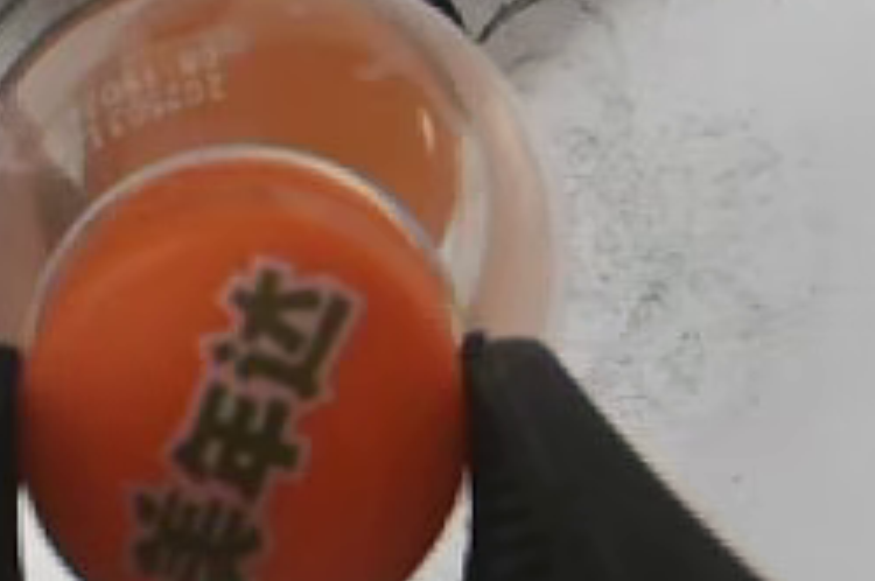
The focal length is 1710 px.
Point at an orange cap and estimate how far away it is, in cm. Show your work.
Position in the image: (243, 400)
Edge pixels: (22, 402), (460, 402)
Size in the image = 460 - 22 = 438 px
Physical size ≈ 2.7 cm
Depth = focal length · physical size / size in the image = 1710 · 2.7 / 438 = 10.5 cm
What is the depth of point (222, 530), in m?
0.104
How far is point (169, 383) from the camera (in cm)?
10.4
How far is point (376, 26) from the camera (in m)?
0.151
